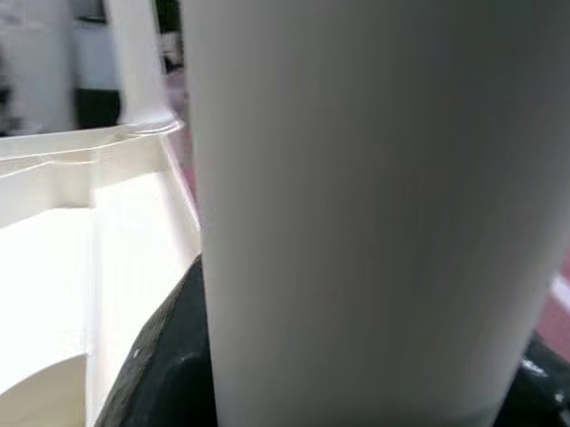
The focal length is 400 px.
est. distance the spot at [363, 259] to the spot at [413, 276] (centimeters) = 0.7
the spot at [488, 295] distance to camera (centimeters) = 5.1
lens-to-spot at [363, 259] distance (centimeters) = 4.8
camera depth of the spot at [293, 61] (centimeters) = 4.1
